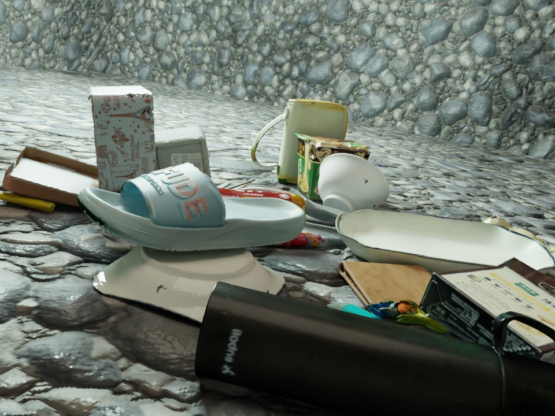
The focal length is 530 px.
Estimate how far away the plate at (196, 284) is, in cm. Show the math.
Opposite edges: (92, 280), (284, 284)
Physical span parallel to the image plane ≈ 19.0 cm
Span in the image = √((284 − 92)² + (284 − 280)²) = 192 px
Depth = focal length × physical span / span in the image = 530 × 19.0 / 192 = 52.4 cm
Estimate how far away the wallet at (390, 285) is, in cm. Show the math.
Opposite edges: (338, 270), (431, 277)
Physical span parallel to the image plane ≈ 9.9 cm
Span in the image = √((431 − 338)² + (277 − 270)²) = 93 px
Depth = focal length × physical span / span in the image = 530 × 9.9 / 93 = 56.4 cm
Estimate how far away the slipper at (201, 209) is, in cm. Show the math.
Opposite edges: (82, 207), (300, 208)
Physical span parallel to the image plane ≈ 22.5 cm
Span in the image = √((300 − 82)² + (208 − 207)²) = 218 px
Depth = focal length × physical span / span in the image = 530 × 22.5 / 218 = 54.7 cm
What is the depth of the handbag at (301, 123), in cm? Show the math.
Opposite edges: (345, 107), (278, 180)
Physical span parallel to the image plane ≈ 19.2 cm
Span in the image = √((345 − 278)² + (180 − 107)²) = 99 px
Depth = focal length × physical span / span in the image = 530 × 19.2 / 99 = 102.8 cm
